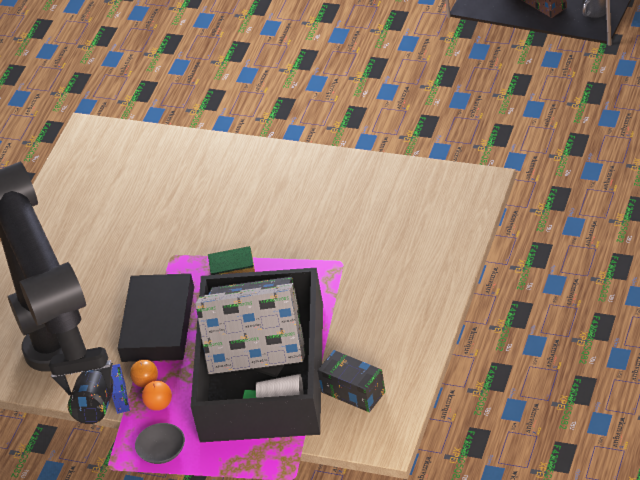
Q1. What distance is the jar located at [90, 397] from the camera at?
A. 9.10m B. 4.34m
A1. B

Q2. Quick one: depth of the box located at [351, 381]?
A. 4.64m B. 2.79m
A2. A

Q3. What's the range from the camera to the bowl located at [160, 443]?
A. 4.68m B. 2.28m C. 9.59m
A3. A

Q4. Who is nearer to the camera, the sponge located at [231, 261] or the spot at pixel [65, 267]?
A. the sponge located at [231, 261] B. the spot at pixel [65, 267]
A4. B

Q5. Please tell me the depth of the spot at pixel [92, 284] as seen from the camera.
A. 5.04m B. 7.30m
A5. A

Q6. depth of the spot at pixel [556, 305]
A. 11.47m B. 5.65m C. 23.27m D. 47.20m
A6. B

Q7. how far away is the spot at pixel [411, 476] from the camera in this shot
A. 5.32m B. 10.64m C. 7.52m
A7. A

